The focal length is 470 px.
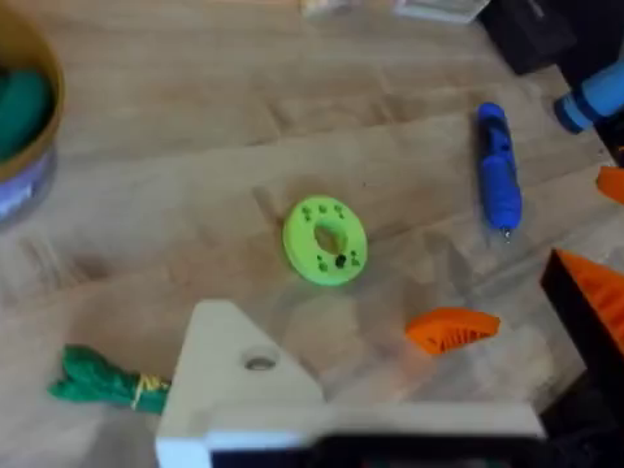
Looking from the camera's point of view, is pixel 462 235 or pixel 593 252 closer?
pixel 462 235

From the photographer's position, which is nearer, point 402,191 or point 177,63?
point 177,63

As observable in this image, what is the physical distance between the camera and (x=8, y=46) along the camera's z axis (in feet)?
1.060

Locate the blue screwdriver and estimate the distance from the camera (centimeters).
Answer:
(498,165), 62.1 centimeters

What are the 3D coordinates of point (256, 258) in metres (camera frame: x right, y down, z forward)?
(-0.050, 0.022, 0.433)

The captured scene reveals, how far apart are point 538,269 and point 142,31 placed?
55.9 centimetres

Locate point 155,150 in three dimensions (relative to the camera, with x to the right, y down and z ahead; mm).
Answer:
(-139, -75, 426)

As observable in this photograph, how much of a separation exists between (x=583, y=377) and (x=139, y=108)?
587 mm

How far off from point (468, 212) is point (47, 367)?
49.2cm

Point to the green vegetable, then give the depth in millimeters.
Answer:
[100, 381], 315 millimeters

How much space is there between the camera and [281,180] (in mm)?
482

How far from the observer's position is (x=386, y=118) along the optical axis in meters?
0.601

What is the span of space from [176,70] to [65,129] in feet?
0.415

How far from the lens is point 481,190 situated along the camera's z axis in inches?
25.02

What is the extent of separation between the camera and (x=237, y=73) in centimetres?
50.8

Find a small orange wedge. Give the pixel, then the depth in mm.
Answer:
(451,329), 440 mm

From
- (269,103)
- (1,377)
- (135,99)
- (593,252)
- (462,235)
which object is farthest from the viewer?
(593,252)

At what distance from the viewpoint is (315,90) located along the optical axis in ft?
1.829

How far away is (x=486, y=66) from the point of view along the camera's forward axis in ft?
2.569

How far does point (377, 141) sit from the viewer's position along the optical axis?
22.74 inches
